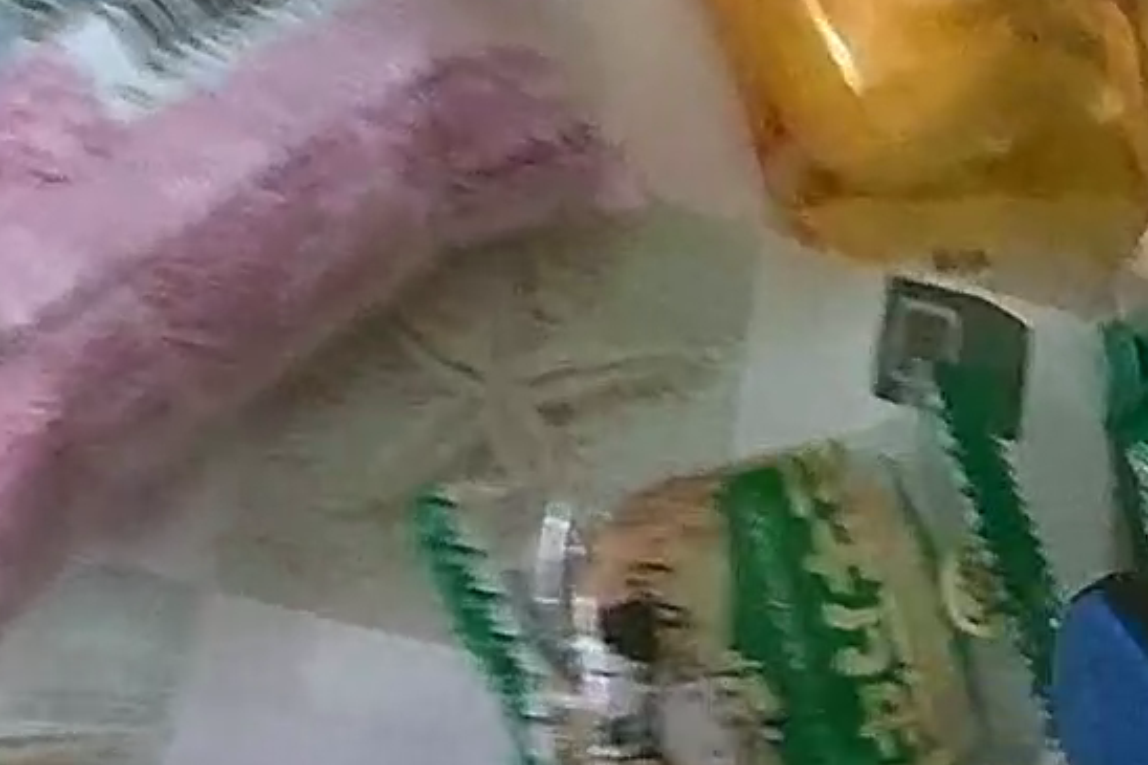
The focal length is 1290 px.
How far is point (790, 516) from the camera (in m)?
0.141
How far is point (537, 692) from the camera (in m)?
0.138
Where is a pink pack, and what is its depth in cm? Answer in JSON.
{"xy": [177, 223], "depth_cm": 13.0}
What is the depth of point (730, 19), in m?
0.178
